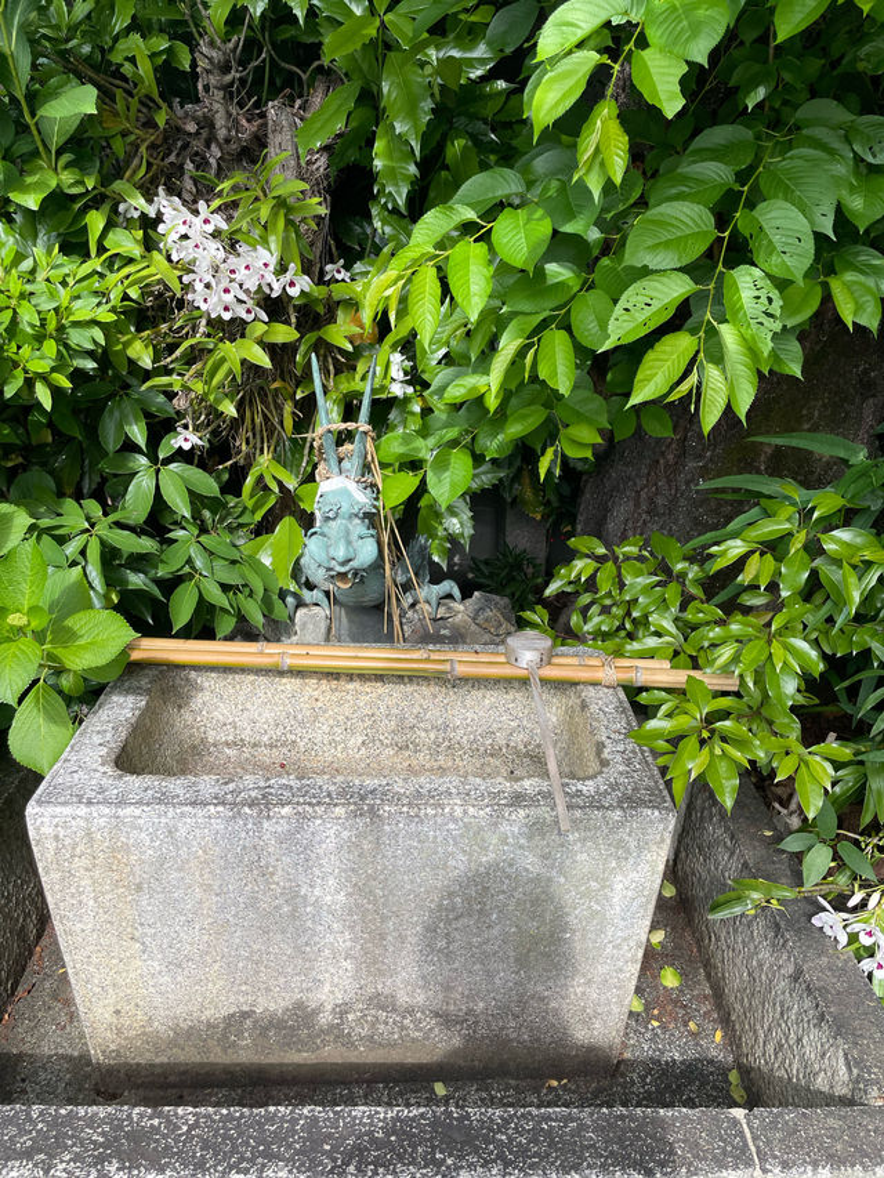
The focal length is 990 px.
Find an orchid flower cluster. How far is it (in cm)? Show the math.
Position in the image: (221, 265)
Endpoints: (148, 210), (296, 297)
Apparent size = sqrt((296 - 148)^2 + (297 - 210)^2) = 172 px
True size ≈ 31.3 cm
Depth = focal length * true size / apparent size = 990 * 31.3 / 172 = 180.2 cm
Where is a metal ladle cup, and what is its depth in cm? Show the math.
Position in the image: (532, 662)
Endpoints: (524, 630), (567, 833)
Apparent size = sqrt((567 - 524)^2 + (833 - 630)^2) = 208 px
True size ≈ 33.2 cm
Depth = focal length * true size / apparent size = 990 * 33.2 / 208 = 158.0 cm
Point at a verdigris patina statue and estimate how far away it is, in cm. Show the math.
Position in the image: (355, 528)
Endpoints: (314, 356), (369, 605)
Apparent size = sqrt((369 - 314)^2 + (605 - 356)^2) = 255 px
True size ≈ 44.4 cm
Depth = focal length * true size / apparent size = 990 * 44.4 / 255 = 172.4 cm
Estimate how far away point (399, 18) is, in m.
1.63
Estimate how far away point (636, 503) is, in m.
2.19
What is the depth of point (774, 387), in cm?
194.4
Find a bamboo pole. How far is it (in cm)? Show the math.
Position in the image: (406, 663)
Endpoints: (129, 651), (738, 680)
Apparent size = sqrt((738 - 129)^2 + (680 - 651)^2) = 610 px
True size ≈ 100.6 cm
Depth = focal length * true size / apparent size = 990 * 100.6 / 610 = 163.3 cm
